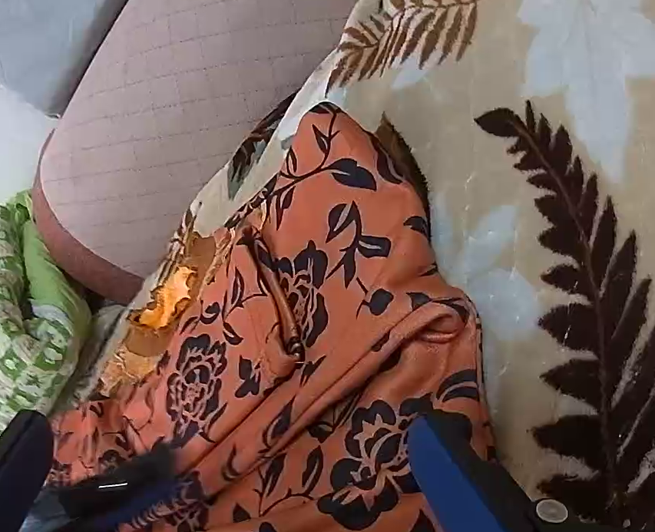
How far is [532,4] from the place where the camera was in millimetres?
237

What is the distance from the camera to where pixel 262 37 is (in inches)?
18.16

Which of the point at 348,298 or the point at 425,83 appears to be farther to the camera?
the point at 425,83

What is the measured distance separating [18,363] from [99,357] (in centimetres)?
11.8

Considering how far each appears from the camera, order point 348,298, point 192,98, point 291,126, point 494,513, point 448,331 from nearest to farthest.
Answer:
point 494,513
point 448,331
point 348,298
point 291,126
point 192,98

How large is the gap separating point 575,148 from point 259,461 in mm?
227

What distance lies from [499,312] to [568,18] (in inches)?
6.57

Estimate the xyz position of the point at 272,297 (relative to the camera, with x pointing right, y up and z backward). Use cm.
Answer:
(-3.2, -1.8, -27.5)

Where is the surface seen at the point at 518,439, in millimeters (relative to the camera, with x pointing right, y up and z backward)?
(76, -64, -163)

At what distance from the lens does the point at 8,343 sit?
0.526 m

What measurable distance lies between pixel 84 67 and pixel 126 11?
0.113m

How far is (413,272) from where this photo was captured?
220 millimetres

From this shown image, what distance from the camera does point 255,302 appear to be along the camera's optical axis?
0.280 metres

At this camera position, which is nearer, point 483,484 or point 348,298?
point 483,484

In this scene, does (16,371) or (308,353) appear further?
(16,371)

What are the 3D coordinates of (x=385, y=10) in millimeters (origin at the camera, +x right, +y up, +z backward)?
(62, 224, -376)

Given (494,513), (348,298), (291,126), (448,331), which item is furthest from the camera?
(291,126)

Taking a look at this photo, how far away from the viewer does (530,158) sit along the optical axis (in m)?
0.211

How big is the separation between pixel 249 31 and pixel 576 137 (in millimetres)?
380

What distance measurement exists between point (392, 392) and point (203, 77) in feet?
1.372

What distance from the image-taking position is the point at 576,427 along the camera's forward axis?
14.7cm

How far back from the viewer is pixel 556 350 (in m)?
0.168

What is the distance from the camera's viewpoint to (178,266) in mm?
469
